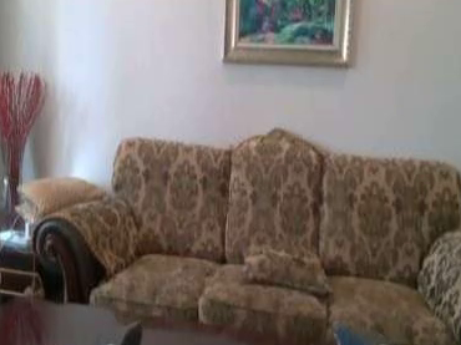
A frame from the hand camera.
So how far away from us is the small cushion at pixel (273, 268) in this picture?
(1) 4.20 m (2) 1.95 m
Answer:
2
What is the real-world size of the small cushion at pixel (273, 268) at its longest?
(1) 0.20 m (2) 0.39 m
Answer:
2
